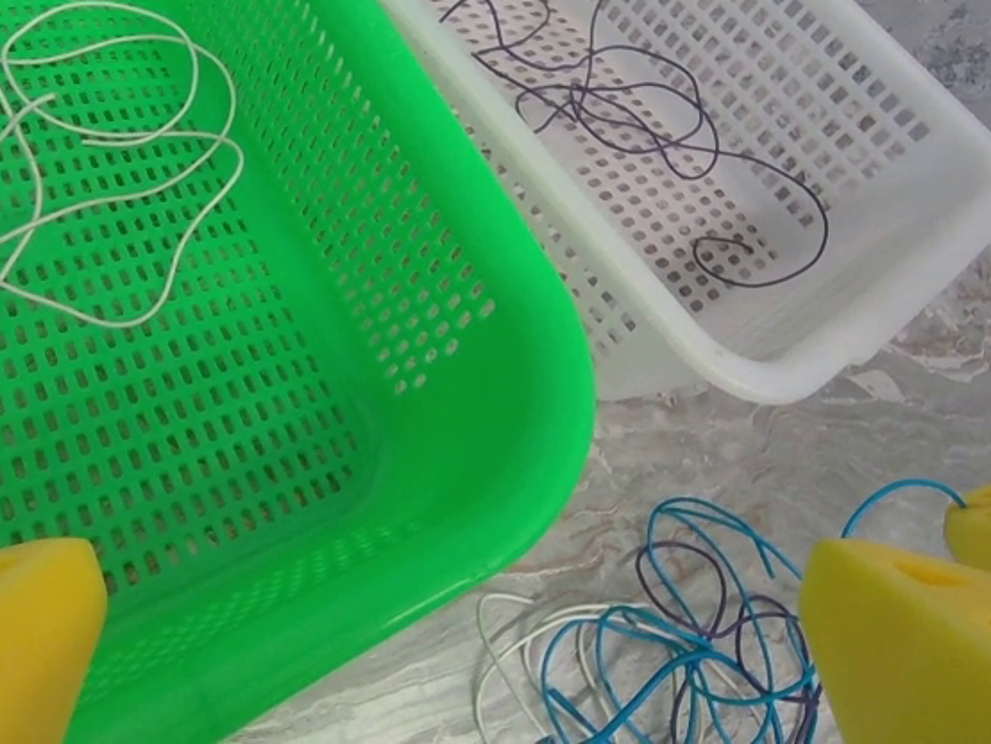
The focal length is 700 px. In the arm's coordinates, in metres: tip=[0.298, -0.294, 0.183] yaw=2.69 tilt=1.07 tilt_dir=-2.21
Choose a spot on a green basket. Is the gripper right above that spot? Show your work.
Green basket: at (337, 435)
Where the gripper would land: (345, 654)
Error right in the picture ≈ 0.008 m
Error up in the picture ≈ 0.088 m
Picture right, in the arm's axes = (cos(yaw), sin(yaw)) = (cos(2.69), sin(2.69)) = (-0.900, 0.436)
Picture up, in the arm's axes = (-sin(yaw), cos(yaw)) = (-0.436, -0.900)
Move = error right × picture right + error up × picture up = 0.008 × (-0.900, 0.436) + 0.088 × (-0.436, -0.900) = (-0.046, -0.076) m
Goal = tip + move = (0.298, -0.294) + (-0.046, -0.076) = (0.252, -0.370) m
Length of the move = √((-0.046)² + (-0.076)²) = 0.089 m
Lined up (within 0.02 m)? 0.089 ≥ 0.02, so no
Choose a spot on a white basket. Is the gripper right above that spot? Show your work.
White basket: at (811, 90)
Where the gripper would land: (345, 654)
Error right in the picture ≈ 0.243 m
Error up in the picture ≈ 0.297 m
Picture right, in the arm's axes = (cos(yaw), sin(yaw)) = (cos(2.69), sin(2.69)) = (-0.900, 0.436)
Picture up, in the arm's axes = (-sin(yaw), cos(yaw)) = (-0.436, -0.900)
Move = error right × picture right + error up × picture up = 0.243 × (-0.900, 0.436) + 0.297 × (-0.436, -0.900) = (-0.348, -0.161) m
Goal = tip + move = (0.298, -0.294) + (-0.348, -0.161) = (-0.050, -0.455) m
Length of the move = √((-0.348)² + (-0.161)²) = 0.383 m
Lined up (within 0.02 m)? 0.383 ≥ 0.02, so no
